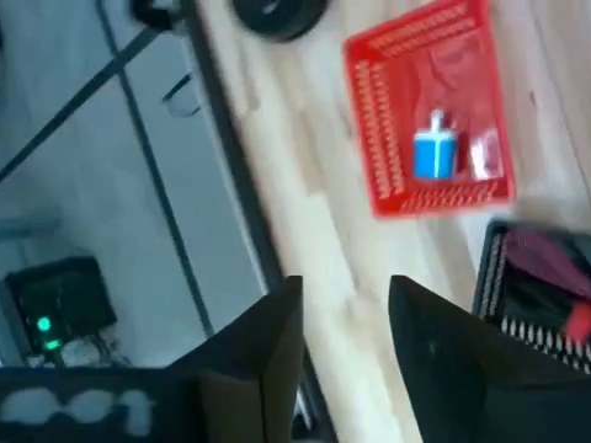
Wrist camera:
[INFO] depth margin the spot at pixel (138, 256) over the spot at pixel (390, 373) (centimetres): 188.8
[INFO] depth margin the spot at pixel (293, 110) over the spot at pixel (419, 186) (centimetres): 9.0
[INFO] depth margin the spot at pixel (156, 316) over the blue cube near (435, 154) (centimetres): 202.5
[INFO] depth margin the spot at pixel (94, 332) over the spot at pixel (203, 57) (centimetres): 204.8
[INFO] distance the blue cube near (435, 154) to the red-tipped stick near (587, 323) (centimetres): 17.0
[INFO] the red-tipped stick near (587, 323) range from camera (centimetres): 28.2
